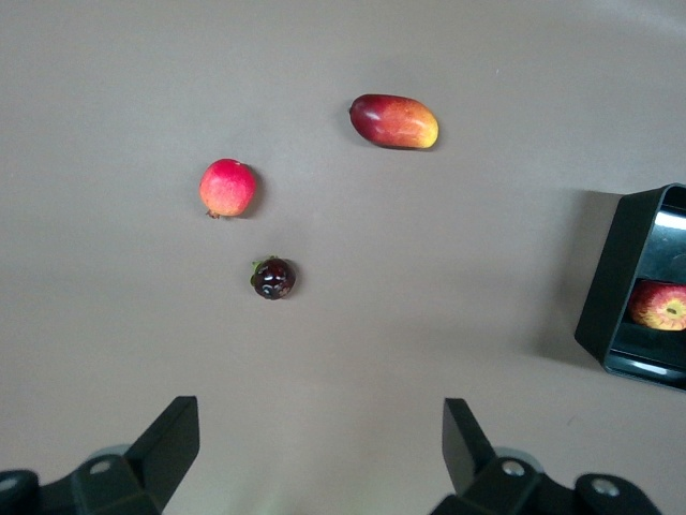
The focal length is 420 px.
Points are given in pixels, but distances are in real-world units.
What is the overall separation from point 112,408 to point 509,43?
838 millimetres

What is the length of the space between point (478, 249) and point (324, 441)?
0.391 metres

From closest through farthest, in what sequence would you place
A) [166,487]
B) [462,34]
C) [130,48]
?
[166,487], [462,34], [130,48]

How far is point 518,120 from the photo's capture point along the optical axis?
58.3 centimetres

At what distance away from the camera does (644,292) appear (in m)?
0.553

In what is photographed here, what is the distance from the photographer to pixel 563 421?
63.9 cm

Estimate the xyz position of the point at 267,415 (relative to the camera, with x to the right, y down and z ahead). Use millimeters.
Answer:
(-129, 250, 675)

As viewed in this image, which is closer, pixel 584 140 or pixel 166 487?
pixel 166 487

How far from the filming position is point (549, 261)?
1.990ft

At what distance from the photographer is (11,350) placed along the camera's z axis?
694 millimetres

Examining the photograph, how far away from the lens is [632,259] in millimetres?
509

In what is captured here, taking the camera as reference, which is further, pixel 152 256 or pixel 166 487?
pixel 152 256

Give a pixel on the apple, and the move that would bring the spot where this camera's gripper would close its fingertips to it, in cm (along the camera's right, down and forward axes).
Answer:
[659,306], offset (41.9, -0.5, 37.3)

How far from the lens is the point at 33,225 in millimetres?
660

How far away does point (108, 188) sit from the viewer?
642 millimetres

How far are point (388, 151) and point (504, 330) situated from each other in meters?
0.319

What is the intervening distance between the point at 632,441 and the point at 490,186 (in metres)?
0.453

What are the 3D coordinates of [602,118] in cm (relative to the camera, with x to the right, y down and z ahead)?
(35.7, -20.0, 57.4)
